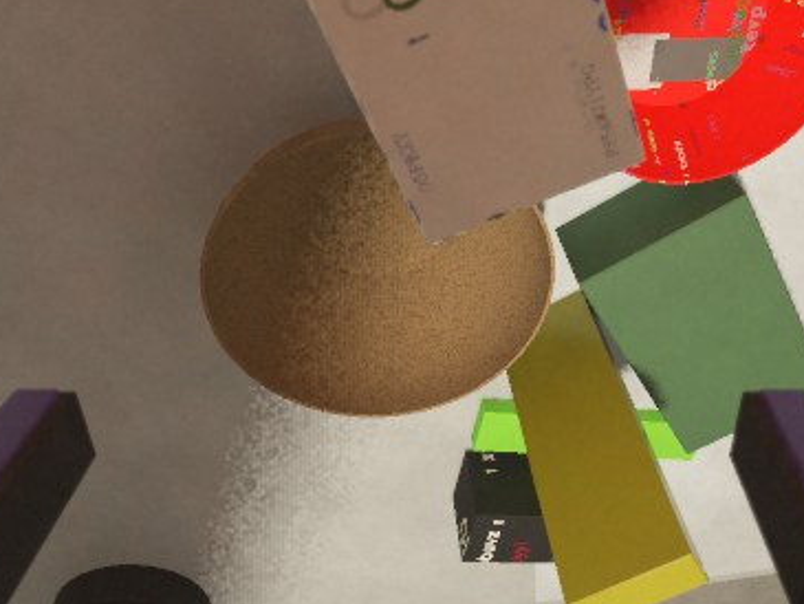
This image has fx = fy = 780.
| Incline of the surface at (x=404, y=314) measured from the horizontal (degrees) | 44 |
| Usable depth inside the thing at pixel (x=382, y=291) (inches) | 2.1 |
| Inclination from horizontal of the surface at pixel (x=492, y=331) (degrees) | 67 |
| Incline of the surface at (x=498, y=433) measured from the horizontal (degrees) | 0 |
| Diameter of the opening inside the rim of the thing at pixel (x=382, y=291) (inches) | 5.0 |
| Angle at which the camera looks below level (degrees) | 53 |
